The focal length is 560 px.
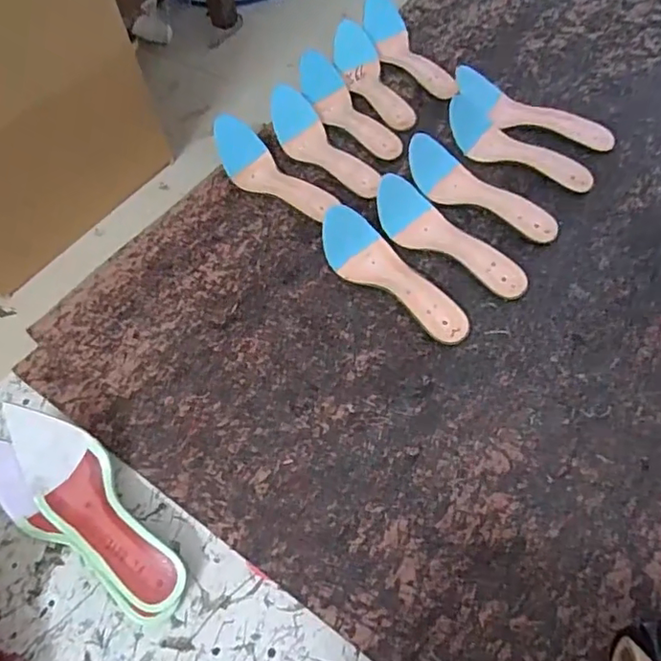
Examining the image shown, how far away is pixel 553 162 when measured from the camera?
2.553 ft

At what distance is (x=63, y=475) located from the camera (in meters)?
0.55

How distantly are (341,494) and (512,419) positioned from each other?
19.6 centimetres

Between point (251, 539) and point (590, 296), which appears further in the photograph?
point (590, 296)

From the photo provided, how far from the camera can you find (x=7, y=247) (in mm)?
692

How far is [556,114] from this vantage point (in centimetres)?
82.4

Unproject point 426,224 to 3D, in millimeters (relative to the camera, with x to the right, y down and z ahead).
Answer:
(124, -137, 721)

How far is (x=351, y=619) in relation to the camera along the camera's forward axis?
1.614 ft

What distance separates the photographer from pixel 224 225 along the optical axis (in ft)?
2.53

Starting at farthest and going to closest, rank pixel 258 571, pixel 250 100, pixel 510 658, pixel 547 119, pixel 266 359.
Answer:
pixel 250 100 > pixel 547 119 > pixel 266 359 > pixel 258 571 > pixel 510 658

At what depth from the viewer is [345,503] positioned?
0.55m

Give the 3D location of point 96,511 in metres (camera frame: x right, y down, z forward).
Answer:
(-0.227, 0.175, 0.541)

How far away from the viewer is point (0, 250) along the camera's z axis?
2.257 ft

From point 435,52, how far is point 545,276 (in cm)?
49.9

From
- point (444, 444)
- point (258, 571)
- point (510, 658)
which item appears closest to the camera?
point (510, 658)

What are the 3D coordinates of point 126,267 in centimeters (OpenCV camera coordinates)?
(-26.8, -8.3, 73.6)

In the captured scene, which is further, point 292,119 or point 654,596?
point 292,119

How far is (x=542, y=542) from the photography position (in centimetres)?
52.0

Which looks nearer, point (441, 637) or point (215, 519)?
point (441, 637)

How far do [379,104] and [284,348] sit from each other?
0.45 meters

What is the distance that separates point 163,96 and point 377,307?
0.55 metres

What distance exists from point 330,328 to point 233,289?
0.14m

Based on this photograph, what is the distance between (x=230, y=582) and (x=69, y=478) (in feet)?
0.62
